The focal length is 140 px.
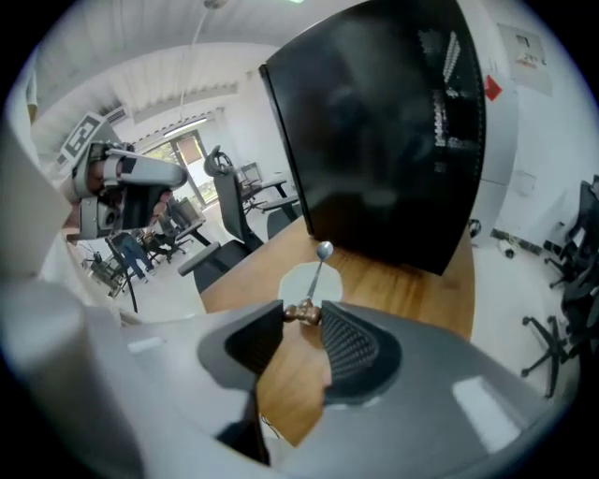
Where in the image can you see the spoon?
(324, 250)

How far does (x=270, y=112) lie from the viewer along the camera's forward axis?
2.23 meters

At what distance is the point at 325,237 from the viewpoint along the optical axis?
406mm

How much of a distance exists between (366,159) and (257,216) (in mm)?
2553

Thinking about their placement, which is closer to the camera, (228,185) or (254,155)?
(228,185)

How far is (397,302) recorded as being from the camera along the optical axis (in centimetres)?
22.6

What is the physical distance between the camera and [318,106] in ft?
0.62

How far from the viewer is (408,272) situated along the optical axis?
0.27 m

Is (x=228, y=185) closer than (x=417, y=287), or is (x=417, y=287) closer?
(x=417, y=287)

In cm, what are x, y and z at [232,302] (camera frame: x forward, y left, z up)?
(32.3, 17.7, -17.7)

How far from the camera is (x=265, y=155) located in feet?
10.18

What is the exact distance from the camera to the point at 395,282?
10.26 inches

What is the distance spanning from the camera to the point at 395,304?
0.737 feet

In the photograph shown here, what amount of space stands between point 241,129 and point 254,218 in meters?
2.67

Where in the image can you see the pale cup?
(297, 283)

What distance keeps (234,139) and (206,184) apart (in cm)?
175.6

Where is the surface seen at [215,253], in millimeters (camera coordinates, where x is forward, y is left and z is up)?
(593, 396, -86)

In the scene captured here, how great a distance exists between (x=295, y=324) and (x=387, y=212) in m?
0.28

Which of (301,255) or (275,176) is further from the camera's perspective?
(275,176)
